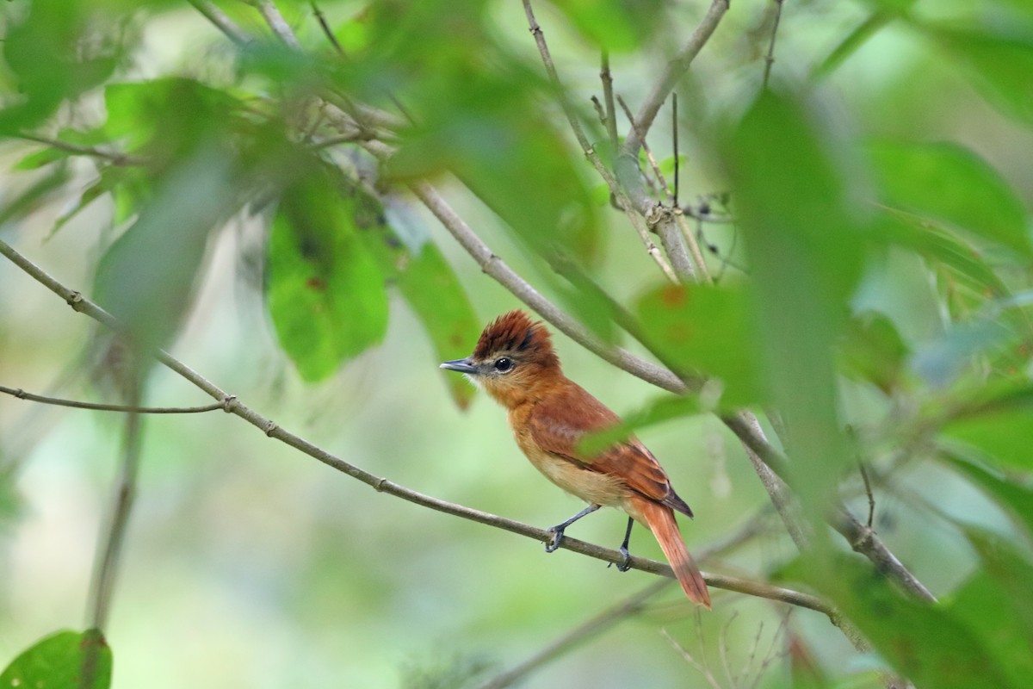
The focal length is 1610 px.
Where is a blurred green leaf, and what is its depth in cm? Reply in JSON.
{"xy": [800, 274], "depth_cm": 47.3}
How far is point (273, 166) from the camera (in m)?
0.507
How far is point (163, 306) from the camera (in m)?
0.473
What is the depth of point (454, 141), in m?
0.488
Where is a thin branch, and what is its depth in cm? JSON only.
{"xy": [117, 519], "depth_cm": 50.1}
